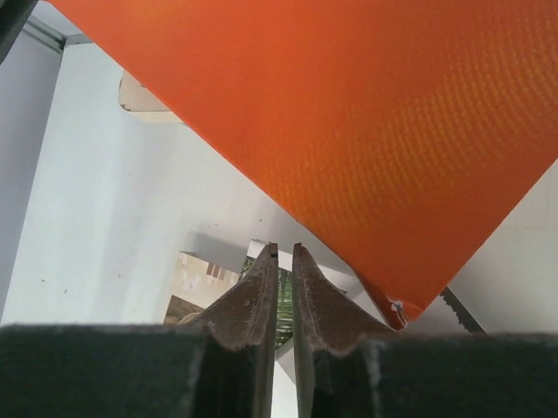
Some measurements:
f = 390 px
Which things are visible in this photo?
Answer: The photo shows a large orange sheet-like item, a pale surface, a beige object with rounded corners, some box-like items with printed sides, and dark gripper fingers.
how far away is pixel (22, 218) from the orange cover at pixel (373, 108)
Answer: Around 89.2 cm.
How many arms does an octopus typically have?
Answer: An octopus typically has eight arms.
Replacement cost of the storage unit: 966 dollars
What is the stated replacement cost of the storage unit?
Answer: The stated replacement cost is 966 dollars.
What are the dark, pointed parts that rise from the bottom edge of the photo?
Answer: They appear to be the fingers of the gripper.
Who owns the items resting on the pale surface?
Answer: The photo cannot show that.
